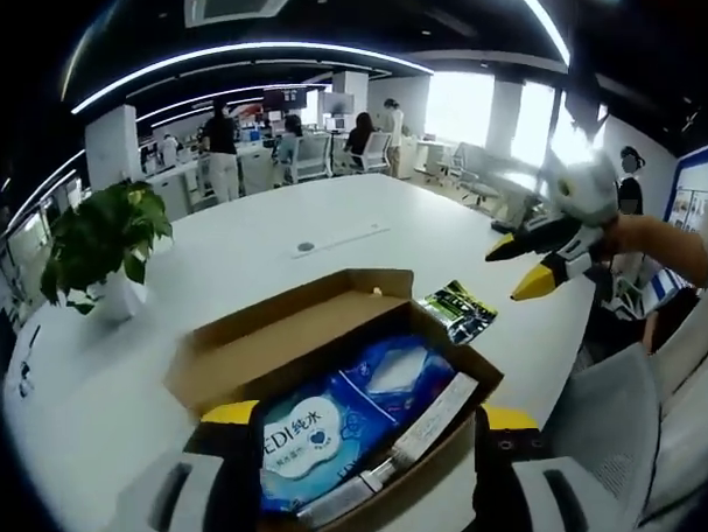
Query: does the camera sit more than 5 in from the blue wipes pack at (336, 427)
Result: Yep
Query: Of the spot at pixel (401, 504) and the spot at pixel (259, 230), which is a longer way from the camera?
Result: The spot at pixel (259, 230)
Query: distance from camera to the spot at pixel (521, 398), in inches?
Result: 10.2 in
Query: What's the z-distance of the spot at pixel (453, 309) from the camera, in inches?
Result: 16.3 in
Query: ok so the spot at pixel (273, 476) and the spot at pixel (408, 256), which one is further away from the camera in this shot
Result: The spot at pixel (408, 256)
